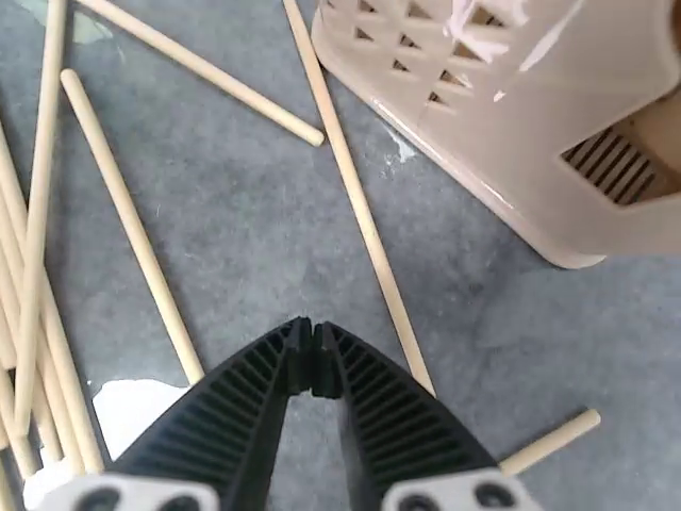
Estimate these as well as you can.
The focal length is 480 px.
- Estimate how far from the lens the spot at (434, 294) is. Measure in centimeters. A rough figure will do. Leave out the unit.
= 19
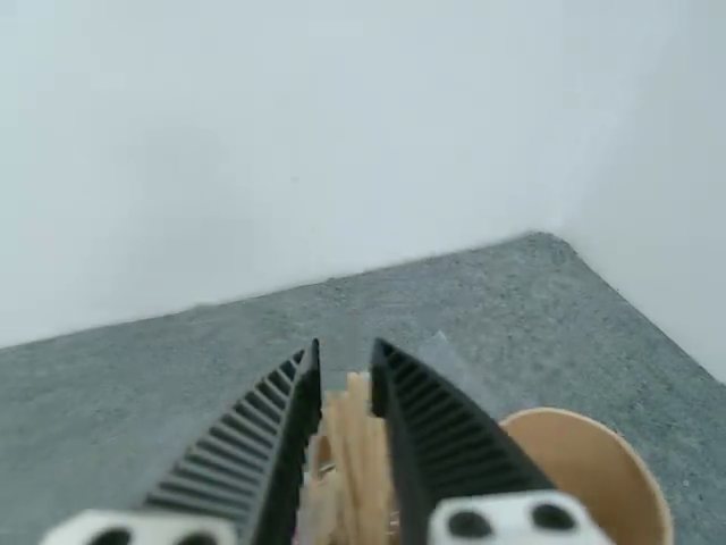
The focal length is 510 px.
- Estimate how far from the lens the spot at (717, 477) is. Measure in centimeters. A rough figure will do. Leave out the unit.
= 47
